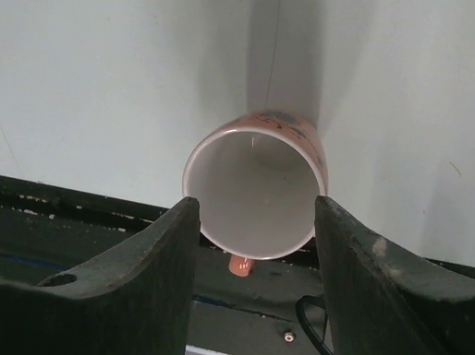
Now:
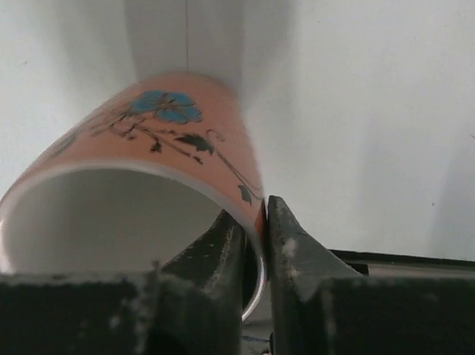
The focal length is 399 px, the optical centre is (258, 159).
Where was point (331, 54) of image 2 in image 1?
[360, 100]
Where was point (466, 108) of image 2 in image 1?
[445, 143]
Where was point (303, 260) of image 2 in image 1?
on the gripper
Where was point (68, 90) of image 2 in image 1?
[185, 107]
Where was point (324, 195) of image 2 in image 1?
[347, 199]
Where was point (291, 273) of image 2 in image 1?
on the gripper
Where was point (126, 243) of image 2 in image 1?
[224, 192]
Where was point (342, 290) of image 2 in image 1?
on the gripper
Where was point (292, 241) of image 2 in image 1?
on the gripper
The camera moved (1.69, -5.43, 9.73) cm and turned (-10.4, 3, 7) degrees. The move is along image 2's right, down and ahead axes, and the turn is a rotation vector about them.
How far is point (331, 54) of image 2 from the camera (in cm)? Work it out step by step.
Match in image 1: (360, 100)
Lens distortion: small
With the camera's turn undone = (360, 100) rotated by (10.4, -3, -7) degrees = (330, 13)
Disparity in y = 13 - 54 = -41 px
Pixels from centre = 13 - 159 = -146 px
Depth = (focal length · move down - pixels from centre · move ahead) / disparity = (399 · (-5.43) - (-146) · 9.73) / (-41) = (-2166.57 - (-1420.58)) / (-41) = -745.99 / (-41) = 18.2 cm
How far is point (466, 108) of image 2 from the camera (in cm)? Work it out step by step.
Match in image 1: (445, 143)
Lens distortion: small
With the camera's turn undone = (445, 143) rotated by (10.4, -3, -7) degrees = (417, 49)
Disparity in y = 49 - 108 = -59 px
Pixels from centre = 49 - 159 = -110 px
Depth = (focal length · move down - pixels from centre · move ahead) / disparity = (399 · (-5.43) - (-110) · 9.73) / (-59) = (-2166.57 - (-1070.3)) / (-59) = -1096.27 / (-59) = 18.6 cm
